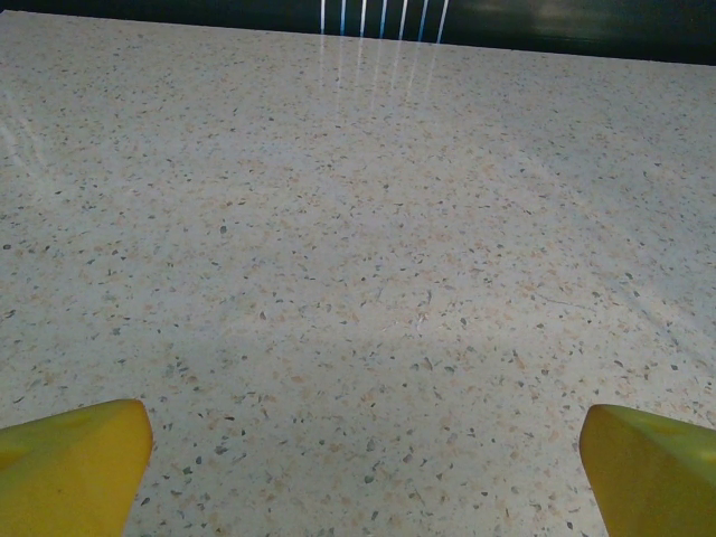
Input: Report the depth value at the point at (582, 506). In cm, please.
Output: 15.1 centimeters
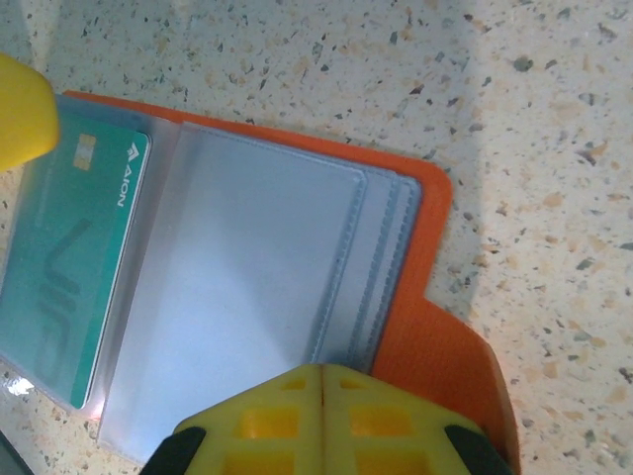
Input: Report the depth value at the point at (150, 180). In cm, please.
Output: 11.1 centimeters
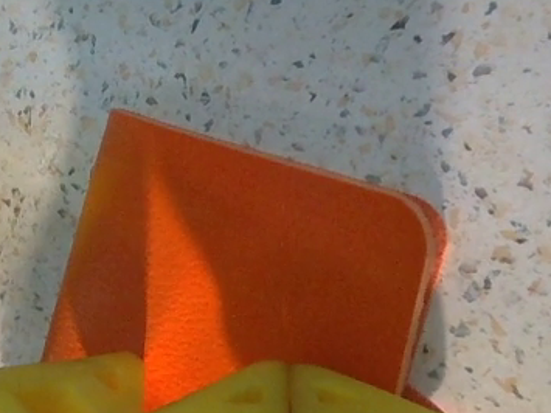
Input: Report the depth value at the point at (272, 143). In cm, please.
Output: 11.6 centimeters
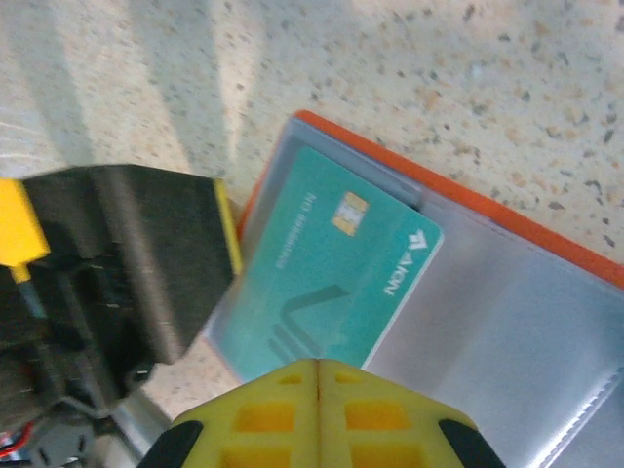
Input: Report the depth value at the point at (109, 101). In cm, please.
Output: 20.6 centimeters
